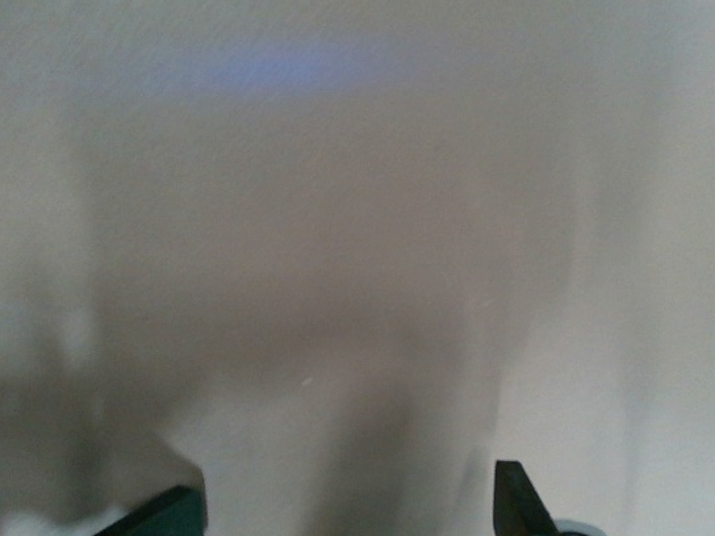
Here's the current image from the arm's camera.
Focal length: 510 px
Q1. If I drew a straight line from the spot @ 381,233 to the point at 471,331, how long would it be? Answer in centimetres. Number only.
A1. 4.1

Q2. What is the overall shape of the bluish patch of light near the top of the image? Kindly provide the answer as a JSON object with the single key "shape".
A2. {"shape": "elongated horizontal streak"}

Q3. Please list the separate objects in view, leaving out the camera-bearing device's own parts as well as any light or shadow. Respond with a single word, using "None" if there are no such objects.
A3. None

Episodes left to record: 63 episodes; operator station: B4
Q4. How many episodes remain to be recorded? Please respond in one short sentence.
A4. There are 63 episodes left to record.

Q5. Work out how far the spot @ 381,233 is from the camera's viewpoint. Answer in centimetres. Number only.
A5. 13.2

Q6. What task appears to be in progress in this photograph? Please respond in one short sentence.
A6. No clear task is visible, as the open gripper is merely facing a plain, pale surface.

